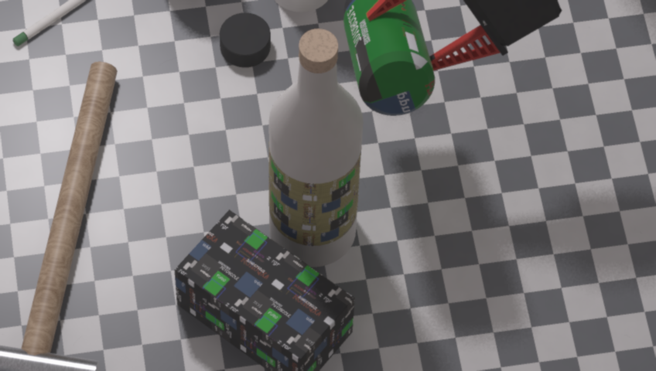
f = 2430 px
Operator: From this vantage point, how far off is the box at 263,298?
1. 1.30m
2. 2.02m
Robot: 2.
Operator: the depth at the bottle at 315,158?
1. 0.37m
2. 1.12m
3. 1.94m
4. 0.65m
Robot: 3.
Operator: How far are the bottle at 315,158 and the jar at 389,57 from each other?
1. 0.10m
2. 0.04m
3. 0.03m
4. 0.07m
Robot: 1.
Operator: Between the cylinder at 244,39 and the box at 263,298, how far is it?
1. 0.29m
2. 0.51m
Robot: 1.
